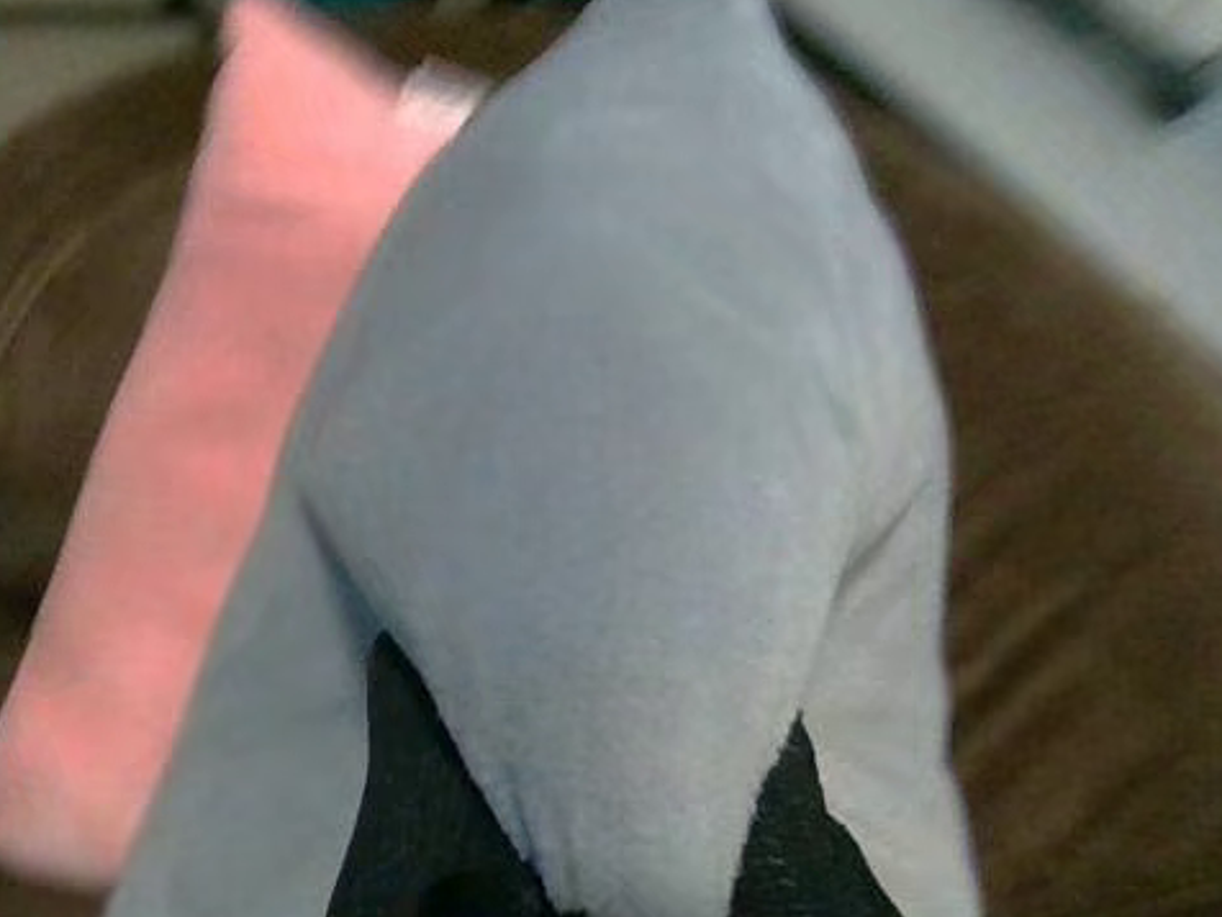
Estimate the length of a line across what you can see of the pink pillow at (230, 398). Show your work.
Actual size ≈ 39.0 cm
Edge pixels: (68, 882), (349, 44)
Size in pixels = sqrt((349 - 68)^2 + (882 - 44)^2) = 884 px
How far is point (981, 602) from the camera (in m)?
0.500
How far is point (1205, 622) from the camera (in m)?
0.462
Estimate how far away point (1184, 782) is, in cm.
45.2
